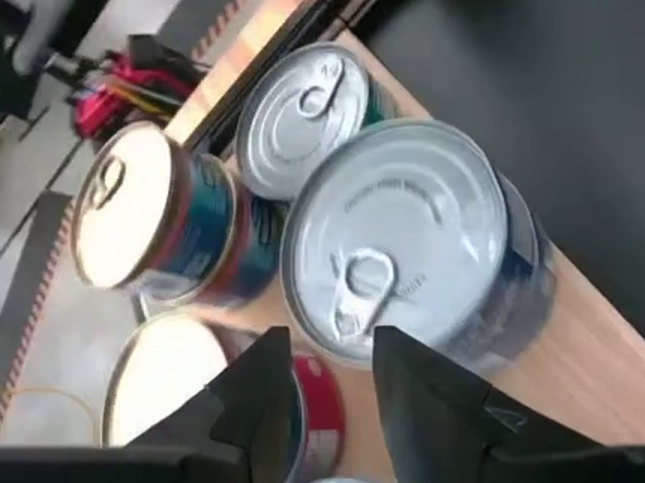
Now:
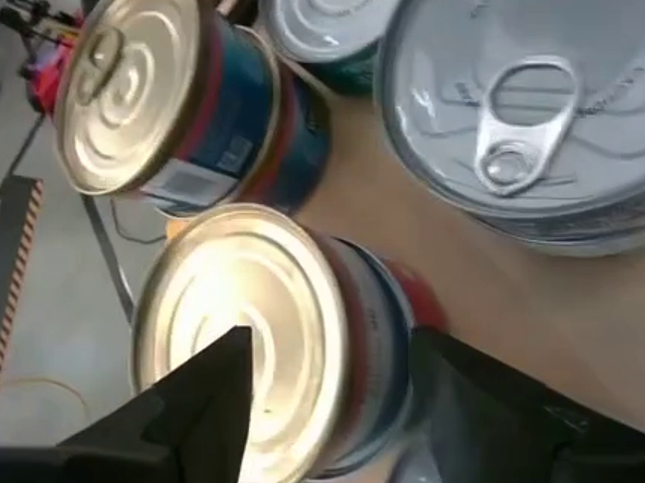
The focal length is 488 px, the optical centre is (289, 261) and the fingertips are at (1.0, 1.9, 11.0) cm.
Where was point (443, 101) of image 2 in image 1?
[321, 263]
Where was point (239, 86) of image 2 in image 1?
[200, 219]
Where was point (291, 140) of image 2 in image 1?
[245, 250]
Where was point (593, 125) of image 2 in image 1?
[397, 305]
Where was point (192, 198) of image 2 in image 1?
[166, 291]
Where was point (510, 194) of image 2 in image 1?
[346, 340]
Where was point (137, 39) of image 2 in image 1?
[132, 172]
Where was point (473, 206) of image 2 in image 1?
[325, 343]
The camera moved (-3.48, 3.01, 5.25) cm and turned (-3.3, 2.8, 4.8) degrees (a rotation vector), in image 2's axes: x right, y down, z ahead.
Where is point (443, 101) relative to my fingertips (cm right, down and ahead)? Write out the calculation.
Match in image 1: (321, 263)
Lens distortion: small
Corrected for the turn = (321, 263) rotated by (3.3, -2.8, -4.8) degrees = (296, 233)
Parallax in x = 296 - 443 = -147 px
Pixels from centre = 296 - 289 = 7 px
Depth = (focal length · move right - pixels from centre · move ahead) / parallax = (488 · (-3.48) - 7 · 5.25) / (-147) = (-1698.24 - 36.75) / (-147) = -1734.99 / (-147) = 11.8 cm
Right of the camera = (x - centre x) · depth / focal length = (443 - 289) · 11.8 / 488 = 3.7 cm
Down from the camera = (y - centre y) · depth / focal length = (101 - 261) · 11.8 / 488 = -3.9 cm
Offset = (right, down, depth) - fingertips = (3.7, -3.9, 11.8) - (1.0, 1.9, 11.0) = (2.7, -5.8, 0.8) cm
Between the fingers? no
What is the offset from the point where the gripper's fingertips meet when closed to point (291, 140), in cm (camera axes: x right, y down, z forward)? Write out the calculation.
Match in image 1: (245, 250)
Lens distortion: small
Corrected for the turn = (245, 250) rotated by (3.3, -2.8, -4.8) degrees = (219, 226)
Parallax in y = 226 - 140 = 86 px
Pixels from centre = 226 - 261 = -35 px
Depth = (focal length · move down - pixels from centre · move ahead) / parallax = (488 · 3.01 - (-35) · 5.25) / 86 = (1468.88 - (-183.75)) / 86 = 1652.63 / 86 = 19.2 cm
Right of the camera = (x - centre x) · depth / focal length = (291 - 289) · 19.2 / 488 = 0.1 cm
Down from the camera = (y - centre y) · depth / focal length = (140 - 261) · 19.2 / 488 = -4.8 cm
Offset = (right, down, depth) - fingertips = (0.1, -4.8, 19.2) - (1.0, 1.9, 11.0) = (-0.9, -6.7, 8.2) cm
Between the fingers? no
